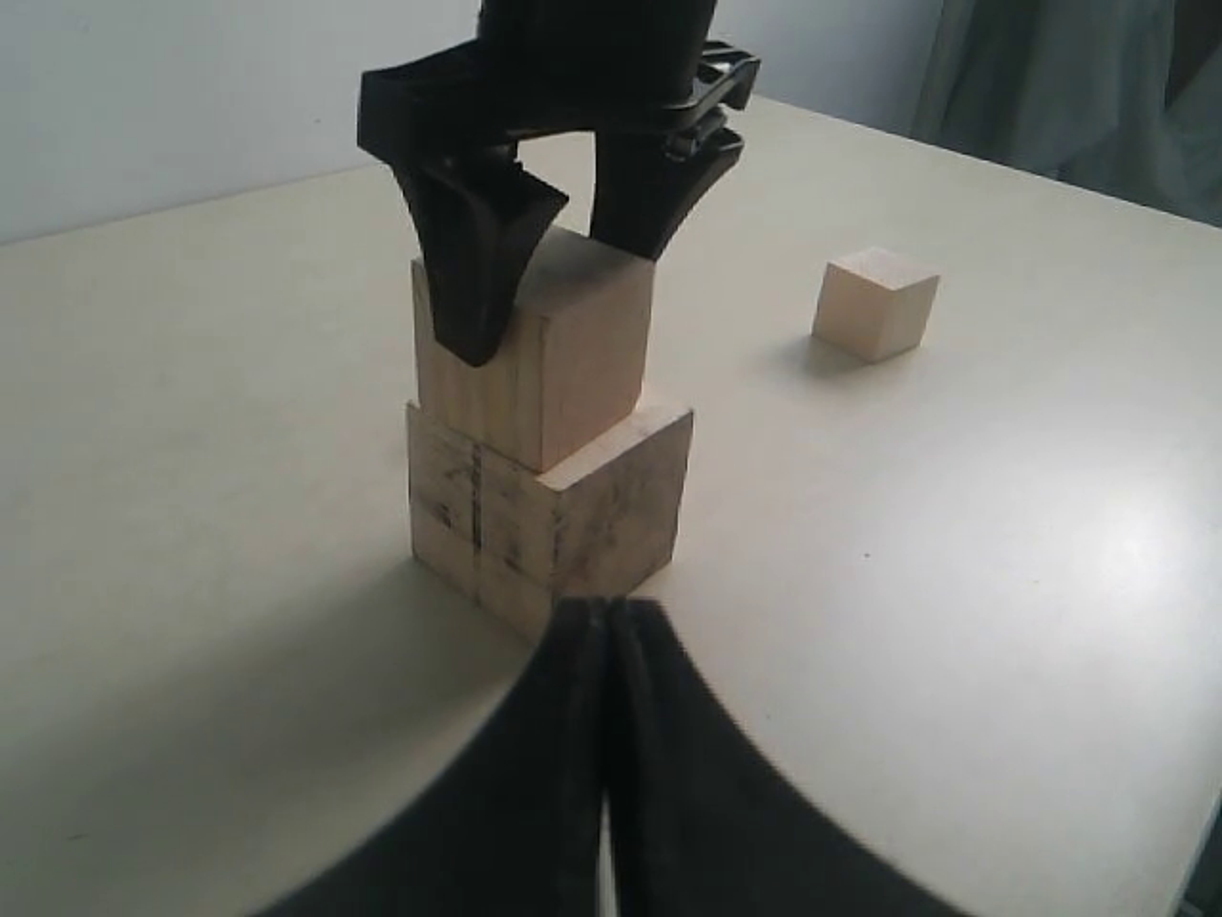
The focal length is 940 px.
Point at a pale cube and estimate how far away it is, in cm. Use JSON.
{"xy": [877, 304], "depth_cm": 55.0}
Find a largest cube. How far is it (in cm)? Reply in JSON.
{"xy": [556, 505], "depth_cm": 32.1}
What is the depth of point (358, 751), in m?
0.321
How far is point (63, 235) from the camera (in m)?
0.641
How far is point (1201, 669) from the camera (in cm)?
37.9
